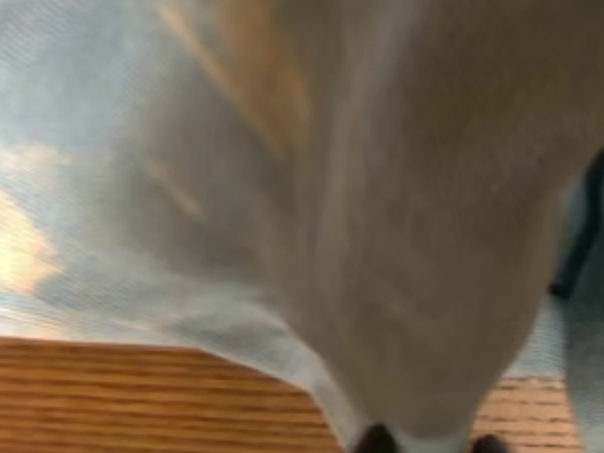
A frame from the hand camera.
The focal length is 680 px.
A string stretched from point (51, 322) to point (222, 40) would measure sixty-five millimetres.
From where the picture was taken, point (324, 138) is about ninety-five millimetres away.
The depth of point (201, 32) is one hundred millimetres.
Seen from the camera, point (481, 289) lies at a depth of eighty-six millimetres.
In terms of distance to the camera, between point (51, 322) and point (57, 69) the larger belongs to point (51, 322).
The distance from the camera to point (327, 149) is ninety-four millimetres.
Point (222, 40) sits ninety-nine millimetres from the camera.
